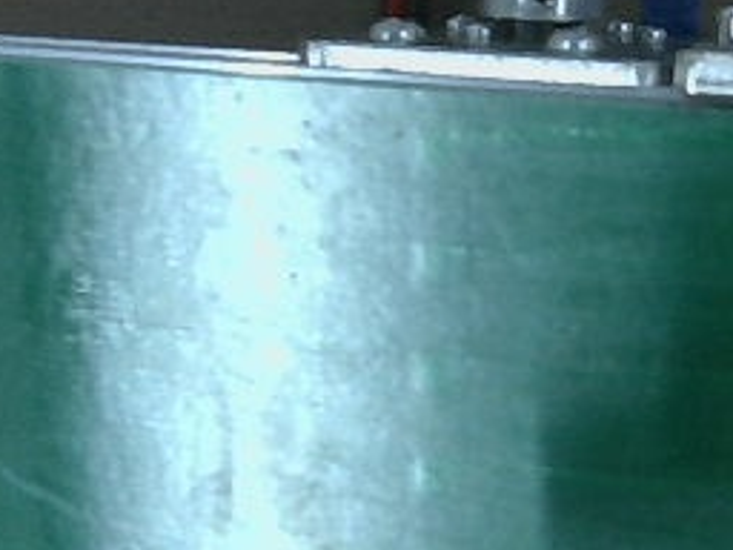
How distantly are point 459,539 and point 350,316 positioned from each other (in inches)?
1.36

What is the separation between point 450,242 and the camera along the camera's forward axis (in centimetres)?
17.4

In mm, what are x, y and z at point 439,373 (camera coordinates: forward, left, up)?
(179, -10, -13)

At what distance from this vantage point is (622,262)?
6.54 inches

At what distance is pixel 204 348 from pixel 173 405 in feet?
0.04

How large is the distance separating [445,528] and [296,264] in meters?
0.04

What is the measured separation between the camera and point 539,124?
6.52 inches

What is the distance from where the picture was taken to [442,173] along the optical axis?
172 millimetres

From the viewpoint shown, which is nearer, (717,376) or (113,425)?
(717,376)

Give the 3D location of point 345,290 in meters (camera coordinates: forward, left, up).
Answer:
(0.182, 0.003, -0.002)

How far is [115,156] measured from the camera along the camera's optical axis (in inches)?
7.52

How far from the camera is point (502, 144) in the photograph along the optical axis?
0.17 m

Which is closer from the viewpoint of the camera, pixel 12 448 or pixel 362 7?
pixel 12 448

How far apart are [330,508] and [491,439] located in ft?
0.09

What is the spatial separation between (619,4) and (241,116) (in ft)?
0.26

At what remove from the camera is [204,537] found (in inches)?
7.83

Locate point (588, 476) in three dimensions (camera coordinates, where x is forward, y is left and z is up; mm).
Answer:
(174, -30, -27)

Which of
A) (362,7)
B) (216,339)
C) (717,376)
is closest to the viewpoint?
(717,376)

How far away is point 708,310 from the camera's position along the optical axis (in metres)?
0.16

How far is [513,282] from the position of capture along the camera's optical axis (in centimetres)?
17.2

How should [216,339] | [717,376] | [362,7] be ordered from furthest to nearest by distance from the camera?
[362,7], [216,339], [717,376]

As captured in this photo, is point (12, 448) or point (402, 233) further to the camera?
point (12, 448)

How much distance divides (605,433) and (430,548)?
31mm
